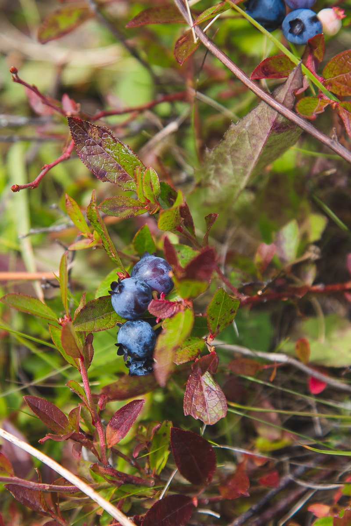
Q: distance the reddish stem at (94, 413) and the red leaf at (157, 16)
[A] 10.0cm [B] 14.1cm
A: [A]
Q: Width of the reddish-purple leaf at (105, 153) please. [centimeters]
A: 0.9cm.
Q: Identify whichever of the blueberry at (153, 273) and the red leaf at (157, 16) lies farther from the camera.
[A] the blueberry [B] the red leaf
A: [B]
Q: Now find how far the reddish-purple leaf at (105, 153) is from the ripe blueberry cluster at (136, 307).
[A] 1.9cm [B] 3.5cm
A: [B]
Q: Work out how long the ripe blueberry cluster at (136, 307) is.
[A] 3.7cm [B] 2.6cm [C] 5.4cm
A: [B]
